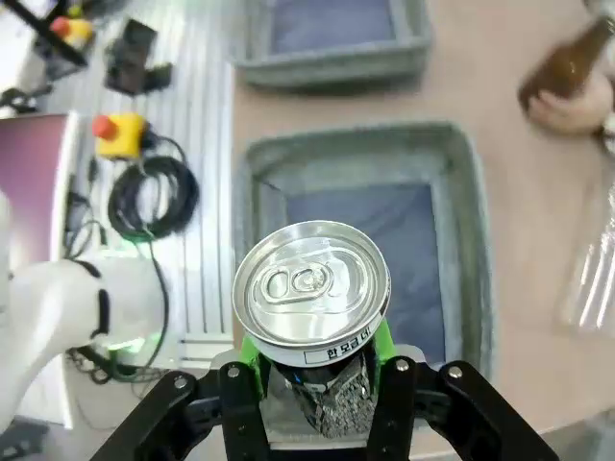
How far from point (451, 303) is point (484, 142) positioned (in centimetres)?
19.5

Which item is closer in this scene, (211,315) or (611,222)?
(611,222)

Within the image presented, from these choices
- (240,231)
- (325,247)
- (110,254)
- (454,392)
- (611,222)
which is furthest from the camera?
(110,254)

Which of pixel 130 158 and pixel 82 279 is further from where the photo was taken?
pixel 130 158

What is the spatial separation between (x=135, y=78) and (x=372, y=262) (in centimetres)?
57.6

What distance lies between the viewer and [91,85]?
59.5cm

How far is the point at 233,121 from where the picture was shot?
1.328 ft

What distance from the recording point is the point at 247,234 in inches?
12.45

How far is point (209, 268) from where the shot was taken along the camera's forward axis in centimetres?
53.8

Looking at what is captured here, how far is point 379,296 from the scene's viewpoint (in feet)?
0.351

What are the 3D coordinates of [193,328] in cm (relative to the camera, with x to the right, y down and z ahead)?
(-18.5, 14.7, 52.9)

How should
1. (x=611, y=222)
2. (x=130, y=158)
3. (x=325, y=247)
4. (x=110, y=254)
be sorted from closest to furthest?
(x=325, y=247) → (x=611, y=222) → (x=110, y=254) → (x=130, y=158)

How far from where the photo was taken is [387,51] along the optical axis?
11.80 inches

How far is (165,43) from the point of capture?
23.17 inches

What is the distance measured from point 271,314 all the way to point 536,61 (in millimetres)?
503

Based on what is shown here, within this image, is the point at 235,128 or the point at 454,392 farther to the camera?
the point at 235,128

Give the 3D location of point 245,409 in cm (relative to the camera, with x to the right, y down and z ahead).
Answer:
(-1.8, 4.8, 8.8)

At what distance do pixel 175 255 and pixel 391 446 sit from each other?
52.6 cm

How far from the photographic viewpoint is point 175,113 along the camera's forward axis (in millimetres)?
569

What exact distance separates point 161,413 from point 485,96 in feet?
1.494

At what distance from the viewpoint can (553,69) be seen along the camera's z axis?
0.281m

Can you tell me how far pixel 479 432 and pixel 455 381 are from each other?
0.72 inches

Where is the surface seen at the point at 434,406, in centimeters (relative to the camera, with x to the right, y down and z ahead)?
(4.0, 5.3, 9.7)
